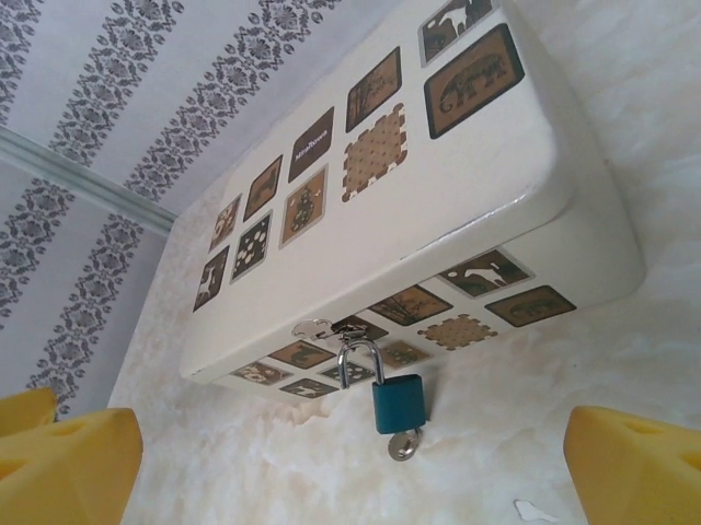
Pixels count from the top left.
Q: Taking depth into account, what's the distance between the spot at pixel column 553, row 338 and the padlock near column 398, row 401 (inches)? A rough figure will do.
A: That's roughly 3 in.
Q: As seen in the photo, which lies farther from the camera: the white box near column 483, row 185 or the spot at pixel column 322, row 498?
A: The spot at pixel column 322, row 498 is the farther one.
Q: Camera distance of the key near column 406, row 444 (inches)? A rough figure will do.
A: Approximately 9 in.
